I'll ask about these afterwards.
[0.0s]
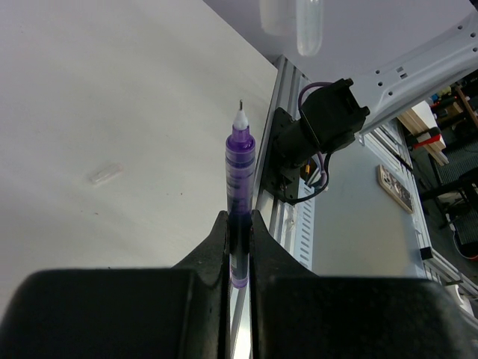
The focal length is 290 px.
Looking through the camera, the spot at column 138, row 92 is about 0.37 m away.
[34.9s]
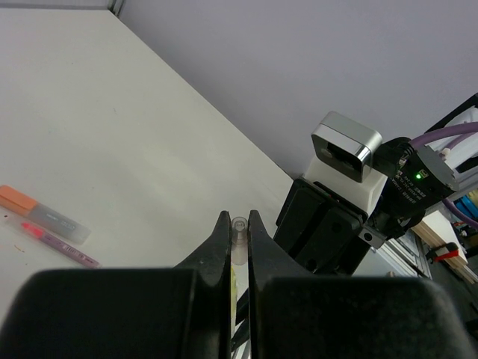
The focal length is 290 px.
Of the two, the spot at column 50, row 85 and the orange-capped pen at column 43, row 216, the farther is the spot at column 50, row 85.
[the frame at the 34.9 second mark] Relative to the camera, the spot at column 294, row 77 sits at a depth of 0.77 m.
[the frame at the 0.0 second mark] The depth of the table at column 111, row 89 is 0.34 m.
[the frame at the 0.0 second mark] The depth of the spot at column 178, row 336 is 0.03 m.
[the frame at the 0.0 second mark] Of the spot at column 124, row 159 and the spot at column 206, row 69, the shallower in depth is the spot at column 124, row 159.
